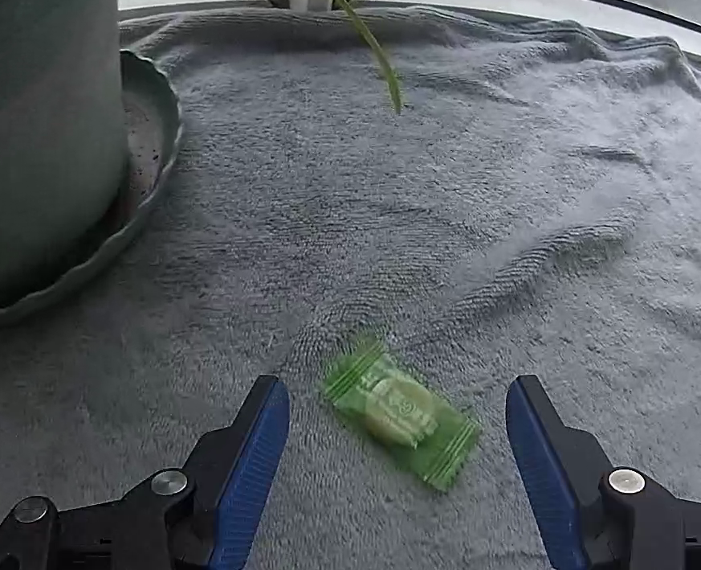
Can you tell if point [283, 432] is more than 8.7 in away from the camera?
No.
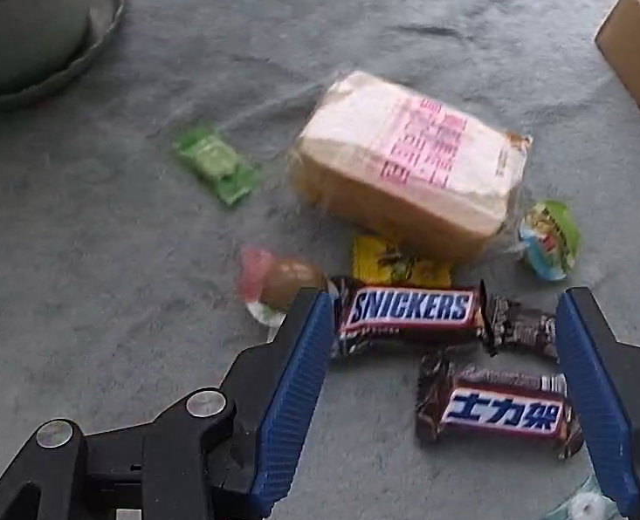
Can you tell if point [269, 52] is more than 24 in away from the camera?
No.
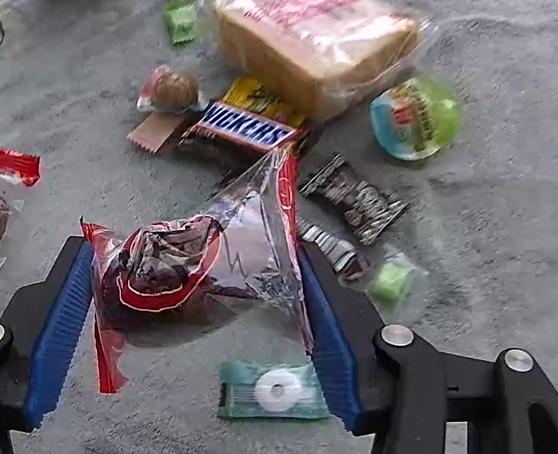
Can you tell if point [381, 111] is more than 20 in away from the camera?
No.
